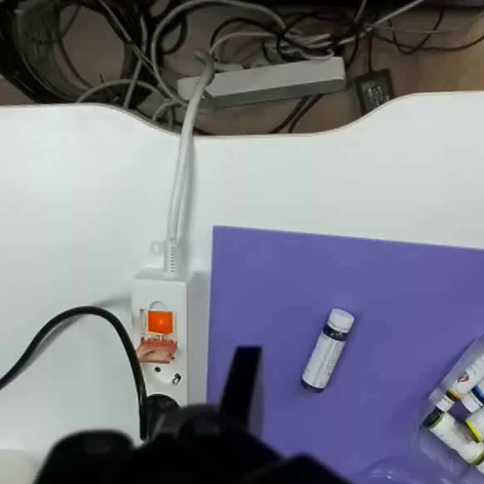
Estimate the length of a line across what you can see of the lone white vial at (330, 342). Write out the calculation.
Real size: about 8.0 cm
Opposite edges: (310, 389), (344, 311)
Size in the image = sqrt((344 - 310)^2 + (389 - 311)^2) = 85 px
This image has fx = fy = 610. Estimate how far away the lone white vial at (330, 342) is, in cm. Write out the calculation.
Depth = focal length * real size / size in the image = 610 * 8.0 / 85 = 57.4 cm
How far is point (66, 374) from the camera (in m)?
0.586
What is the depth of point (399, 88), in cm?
118.7
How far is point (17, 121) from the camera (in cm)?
52.0
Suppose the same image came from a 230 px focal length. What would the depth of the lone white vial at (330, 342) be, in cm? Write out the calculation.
Depth = focal length * real size / size in the image = 230 * 8.0 / 85 = 21.6 cm
